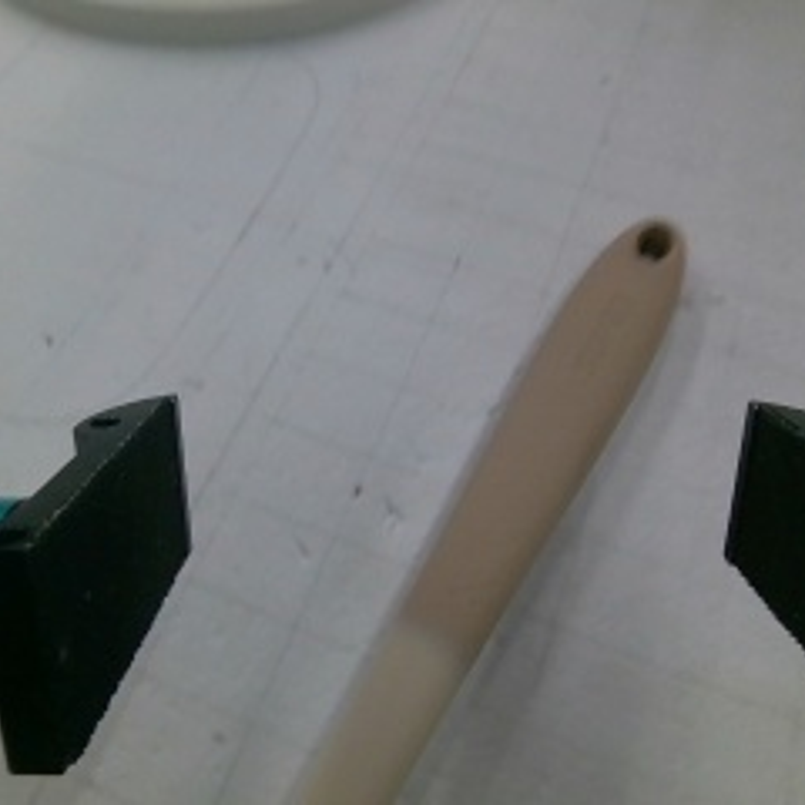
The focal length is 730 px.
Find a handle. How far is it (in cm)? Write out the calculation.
Location: (514, 504)
Edges: (454, 496), (541, 546)
Apparent span = √((541 − 454)² + (546 − 496)²) = 100 px
Physical span ≈ 2.0 cm
Depth = focal length × physical span ÷ apparent span = 730 × 2.0 ÷ 100 = 14.6 cm
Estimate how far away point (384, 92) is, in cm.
22.2
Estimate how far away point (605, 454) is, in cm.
16.3
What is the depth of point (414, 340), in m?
0.18
